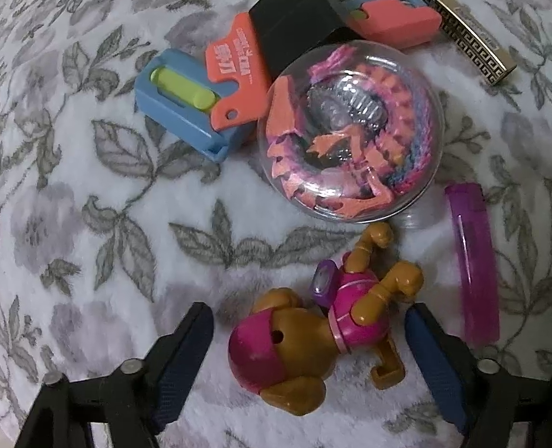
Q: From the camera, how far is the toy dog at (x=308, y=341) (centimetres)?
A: 9.1 centimetres
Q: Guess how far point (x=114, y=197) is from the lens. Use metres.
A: 0.139 metres
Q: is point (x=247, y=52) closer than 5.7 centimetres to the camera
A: No
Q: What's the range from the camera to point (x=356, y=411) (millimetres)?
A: 115 millimetres
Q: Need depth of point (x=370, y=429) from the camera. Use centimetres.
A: 11.3 centimetres
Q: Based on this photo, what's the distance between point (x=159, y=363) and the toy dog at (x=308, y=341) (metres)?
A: 0.048 metres
